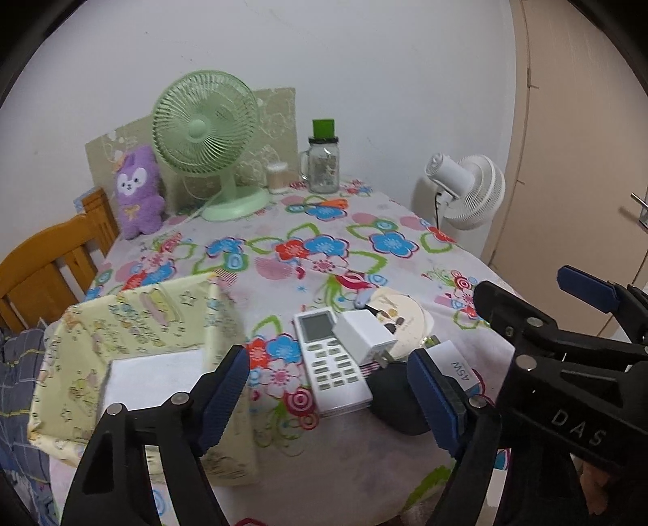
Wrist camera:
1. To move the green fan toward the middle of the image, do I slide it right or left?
Right.
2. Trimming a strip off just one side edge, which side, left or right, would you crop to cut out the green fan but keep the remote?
Left.
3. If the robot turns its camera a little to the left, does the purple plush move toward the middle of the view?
Yes.
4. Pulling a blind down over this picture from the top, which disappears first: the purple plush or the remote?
The purple plush.
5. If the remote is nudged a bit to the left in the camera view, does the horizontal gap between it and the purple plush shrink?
Yes.
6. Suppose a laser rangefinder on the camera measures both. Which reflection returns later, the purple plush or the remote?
The purple plush.
